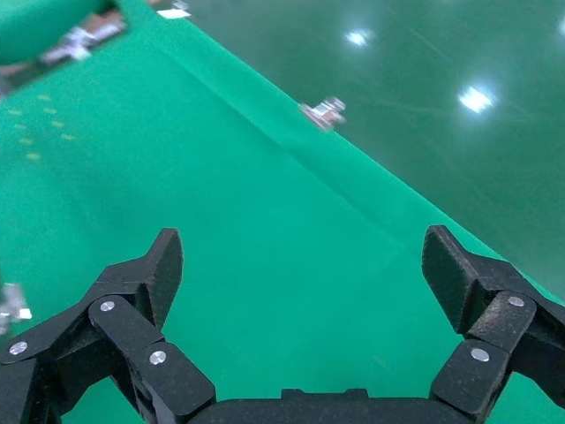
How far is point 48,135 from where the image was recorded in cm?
80.6

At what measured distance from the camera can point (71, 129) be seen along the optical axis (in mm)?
801

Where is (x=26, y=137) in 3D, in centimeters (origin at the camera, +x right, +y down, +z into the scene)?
(-54.8, -16.0, 81.6)

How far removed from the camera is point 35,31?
125.2 centimetres

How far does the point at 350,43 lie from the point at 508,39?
0.27 m

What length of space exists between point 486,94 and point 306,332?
46.0cm

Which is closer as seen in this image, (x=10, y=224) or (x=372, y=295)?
(x=372, y=295)

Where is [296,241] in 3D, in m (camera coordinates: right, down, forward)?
(0.019, 0.042, 0.543)

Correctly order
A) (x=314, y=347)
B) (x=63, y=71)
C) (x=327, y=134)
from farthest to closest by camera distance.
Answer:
(x=63, y=71) → (x=327, y=134) → (x=314, y=347)

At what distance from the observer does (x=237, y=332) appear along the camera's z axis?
0.49m

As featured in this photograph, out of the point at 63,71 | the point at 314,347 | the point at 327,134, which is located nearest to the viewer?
the point at 314,347

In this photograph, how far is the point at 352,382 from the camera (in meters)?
0.43

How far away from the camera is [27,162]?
76.7 centimetres

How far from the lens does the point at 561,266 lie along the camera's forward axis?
447mm

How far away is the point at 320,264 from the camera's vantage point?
20.32 inches

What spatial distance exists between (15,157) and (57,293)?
0.38m

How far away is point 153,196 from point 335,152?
31.1cm

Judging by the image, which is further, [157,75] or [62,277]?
[157,75]

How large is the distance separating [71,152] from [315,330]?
60.2 centimetres

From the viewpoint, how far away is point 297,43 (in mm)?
782

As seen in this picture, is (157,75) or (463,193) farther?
(157,75)

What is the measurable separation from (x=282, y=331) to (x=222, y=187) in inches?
10.18

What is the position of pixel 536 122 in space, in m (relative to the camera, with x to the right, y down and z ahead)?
(0.366, -0.129, 0.555)
